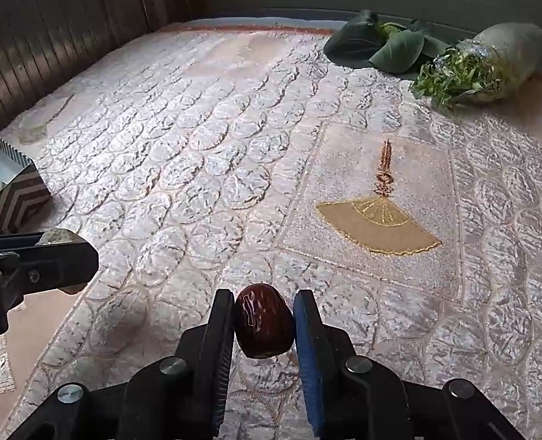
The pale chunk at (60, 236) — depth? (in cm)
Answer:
14.1 cm
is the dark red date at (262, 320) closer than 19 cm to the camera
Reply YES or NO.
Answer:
YES
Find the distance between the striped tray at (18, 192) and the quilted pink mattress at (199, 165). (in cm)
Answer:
14.6 cm
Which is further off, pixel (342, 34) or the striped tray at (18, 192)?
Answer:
pixel (342, 34)
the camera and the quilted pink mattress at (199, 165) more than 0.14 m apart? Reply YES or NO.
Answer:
YES
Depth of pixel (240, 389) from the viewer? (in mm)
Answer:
134 mm
